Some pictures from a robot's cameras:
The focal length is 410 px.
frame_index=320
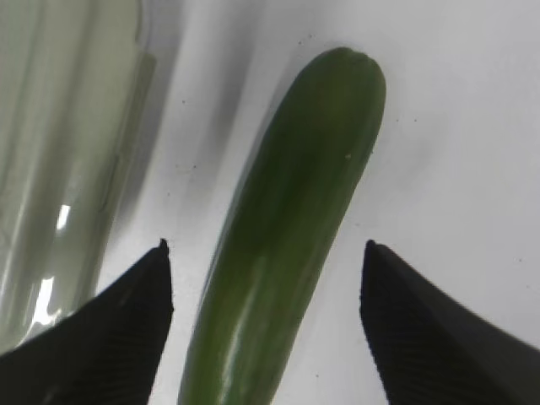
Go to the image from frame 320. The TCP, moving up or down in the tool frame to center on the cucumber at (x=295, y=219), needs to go 0.2 centimeters up.
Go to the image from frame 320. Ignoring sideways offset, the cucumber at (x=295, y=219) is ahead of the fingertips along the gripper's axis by 2.9 centimeters.
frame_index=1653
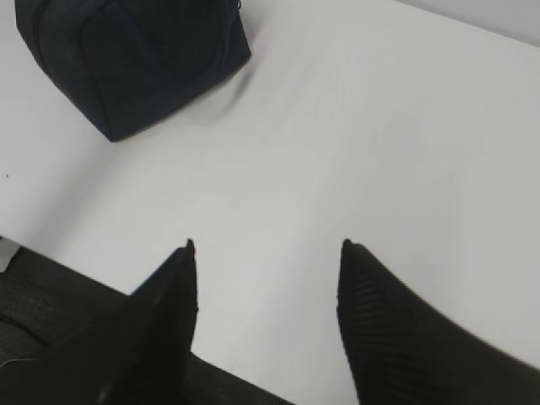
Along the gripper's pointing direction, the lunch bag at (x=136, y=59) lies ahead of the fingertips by 34.5 centimeters.
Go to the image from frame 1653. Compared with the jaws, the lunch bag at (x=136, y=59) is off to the left.
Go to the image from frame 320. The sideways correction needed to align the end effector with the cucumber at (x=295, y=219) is 1.0 centimeters to the right.
